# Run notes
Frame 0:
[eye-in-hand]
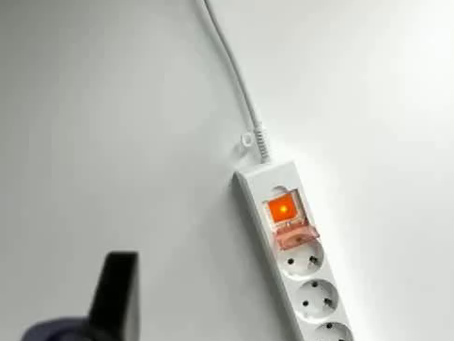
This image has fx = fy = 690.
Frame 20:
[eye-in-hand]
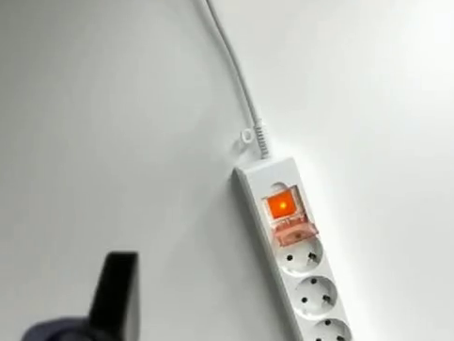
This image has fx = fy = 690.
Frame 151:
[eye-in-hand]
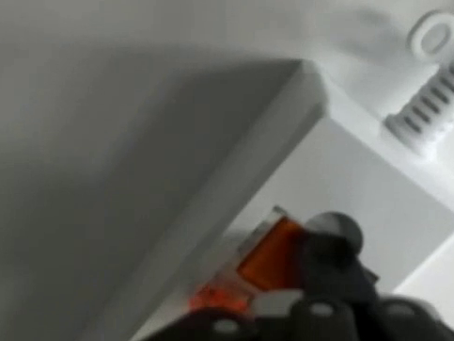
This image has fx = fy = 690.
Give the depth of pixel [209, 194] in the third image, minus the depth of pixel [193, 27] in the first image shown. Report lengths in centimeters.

-38.5 cm.

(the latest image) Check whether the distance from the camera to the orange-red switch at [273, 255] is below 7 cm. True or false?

False.

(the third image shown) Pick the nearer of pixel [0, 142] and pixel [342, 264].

Pixel [342, 264].

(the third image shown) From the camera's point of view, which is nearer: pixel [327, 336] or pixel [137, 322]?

Pixel [327, 336].

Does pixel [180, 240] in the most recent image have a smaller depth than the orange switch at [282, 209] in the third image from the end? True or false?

True.

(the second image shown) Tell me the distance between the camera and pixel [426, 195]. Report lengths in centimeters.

63.9 cm.

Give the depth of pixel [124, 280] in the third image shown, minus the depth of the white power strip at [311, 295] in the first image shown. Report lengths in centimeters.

-40.2 cm.

